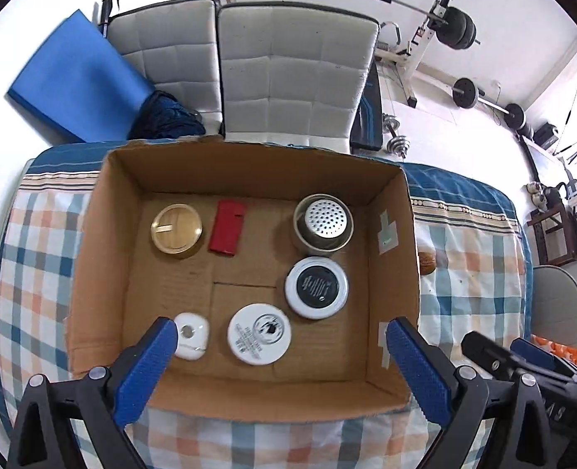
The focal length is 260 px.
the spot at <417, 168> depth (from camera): 38.6 cm
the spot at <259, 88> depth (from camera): 61.8 cm
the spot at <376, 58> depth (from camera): 164.5 cm
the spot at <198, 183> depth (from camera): 30.7 cm
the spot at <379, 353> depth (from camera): 26.1 cm
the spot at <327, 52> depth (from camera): 51.3 cm
